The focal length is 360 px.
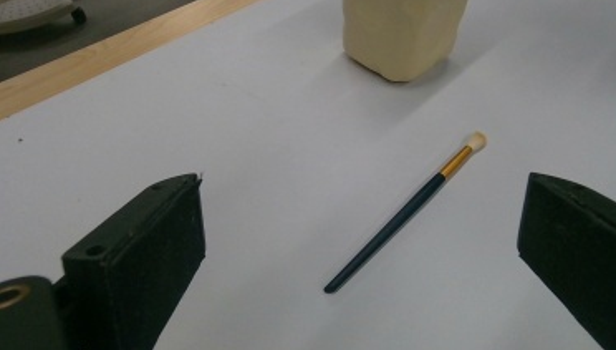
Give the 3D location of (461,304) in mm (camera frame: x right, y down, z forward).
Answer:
(83, 70, 193)

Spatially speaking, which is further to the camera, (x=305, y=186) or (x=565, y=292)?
(x=305, y=186)

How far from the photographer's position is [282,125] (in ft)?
0.932

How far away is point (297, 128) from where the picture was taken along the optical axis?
281mm

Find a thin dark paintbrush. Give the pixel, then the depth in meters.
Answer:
[403, 214], 0.226 meters

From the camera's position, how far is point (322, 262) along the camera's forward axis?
8.38 inches

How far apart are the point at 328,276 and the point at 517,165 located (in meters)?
0.155

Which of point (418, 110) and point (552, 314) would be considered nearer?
point (552, 314)

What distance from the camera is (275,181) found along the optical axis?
251 millimetres

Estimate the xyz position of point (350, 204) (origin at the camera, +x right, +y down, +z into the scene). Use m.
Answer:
(0.028, 0.020, 0.236)

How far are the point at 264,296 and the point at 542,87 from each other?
27.9cm

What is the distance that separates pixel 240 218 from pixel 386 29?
175 mm

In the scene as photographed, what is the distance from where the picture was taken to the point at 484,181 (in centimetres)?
23.9

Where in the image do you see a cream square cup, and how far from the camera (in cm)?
[403, 14], 25.0 cm

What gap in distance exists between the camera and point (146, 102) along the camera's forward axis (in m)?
0.311

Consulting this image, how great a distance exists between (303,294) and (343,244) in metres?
0.038

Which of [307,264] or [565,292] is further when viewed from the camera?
[307,264]

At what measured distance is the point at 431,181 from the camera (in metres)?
0.237

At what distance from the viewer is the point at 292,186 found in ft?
0.814
